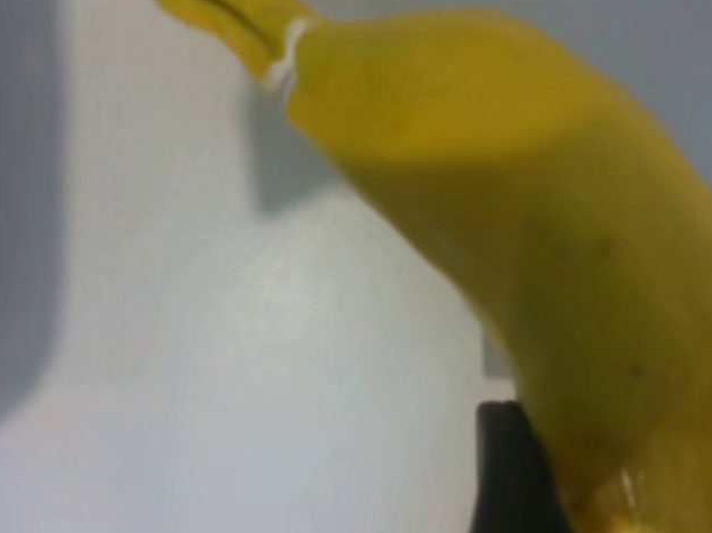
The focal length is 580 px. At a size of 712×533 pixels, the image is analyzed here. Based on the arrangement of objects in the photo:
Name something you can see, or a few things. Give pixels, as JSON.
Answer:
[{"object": "banana", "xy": [527, 255]}]

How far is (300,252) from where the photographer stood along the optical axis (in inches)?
4.22

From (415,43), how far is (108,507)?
11.1 cm

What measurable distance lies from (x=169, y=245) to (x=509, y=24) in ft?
0.227

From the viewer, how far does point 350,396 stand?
117mm

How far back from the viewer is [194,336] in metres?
0.113

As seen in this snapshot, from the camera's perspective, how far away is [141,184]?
0.338 feet

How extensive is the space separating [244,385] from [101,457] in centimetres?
3.4

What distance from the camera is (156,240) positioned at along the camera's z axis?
0.107 metres

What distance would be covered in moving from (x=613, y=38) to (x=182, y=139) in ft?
0.240

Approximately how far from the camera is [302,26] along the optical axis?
9.3 centimetres

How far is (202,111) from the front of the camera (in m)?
0.099

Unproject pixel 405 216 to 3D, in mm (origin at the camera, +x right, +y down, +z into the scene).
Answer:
(9, -9, 104)

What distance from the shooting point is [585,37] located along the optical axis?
0.310 ft

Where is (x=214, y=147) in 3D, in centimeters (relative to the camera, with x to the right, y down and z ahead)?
(-2.4, -2.1, 10.1)
